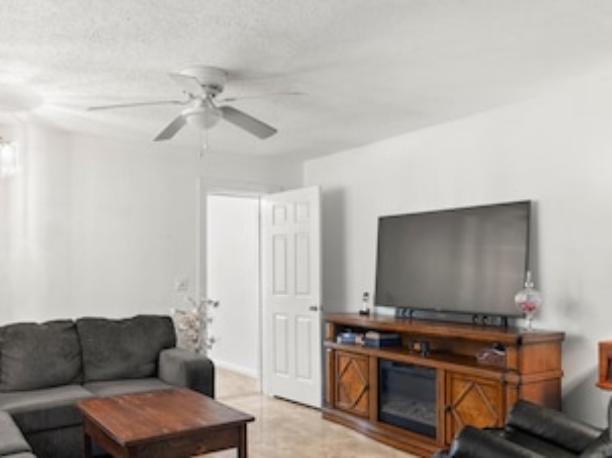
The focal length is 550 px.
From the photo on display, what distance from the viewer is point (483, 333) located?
12.0 feet

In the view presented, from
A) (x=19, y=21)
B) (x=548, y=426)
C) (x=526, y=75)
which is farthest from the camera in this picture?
(x=526, y=75)

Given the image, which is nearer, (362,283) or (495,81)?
(495,81)

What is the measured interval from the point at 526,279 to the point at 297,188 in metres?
2.63

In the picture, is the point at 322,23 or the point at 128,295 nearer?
the point at 322,23

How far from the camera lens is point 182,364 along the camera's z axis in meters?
3.86

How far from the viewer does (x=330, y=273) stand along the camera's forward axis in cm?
556

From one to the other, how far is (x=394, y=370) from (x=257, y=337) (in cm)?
266

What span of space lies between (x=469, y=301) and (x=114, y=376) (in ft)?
8.82

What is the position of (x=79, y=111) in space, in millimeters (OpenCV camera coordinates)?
(-1632, -830, 3823)

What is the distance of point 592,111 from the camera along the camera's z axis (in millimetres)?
3790

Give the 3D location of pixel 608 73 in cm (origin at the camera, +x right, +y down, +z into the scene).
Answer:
(174, -89, 363)

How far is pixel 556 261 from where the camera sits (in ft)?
12.8

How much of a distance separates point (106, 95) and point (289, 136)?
1.72m

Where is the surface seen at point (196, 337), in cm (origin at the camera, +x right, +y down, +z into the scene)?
(-100, 99, 477)

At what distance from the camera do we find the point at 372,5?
8.30ft

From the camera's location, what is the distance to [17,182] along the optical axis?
4153 millimetres

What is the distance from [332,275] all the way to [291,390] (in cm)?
120

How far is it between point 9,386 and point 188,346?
1.59 meters

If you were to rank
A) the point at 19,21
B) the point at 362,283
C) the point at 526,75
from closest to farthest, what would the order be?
the point at 19,21 → the point at 526,75 → the point at 362,283

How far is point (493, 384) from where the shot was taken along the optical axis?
359 cm

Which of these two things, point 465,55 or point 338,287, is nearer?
point 465,55

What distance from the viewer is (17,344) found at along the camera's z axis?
3.65 metres
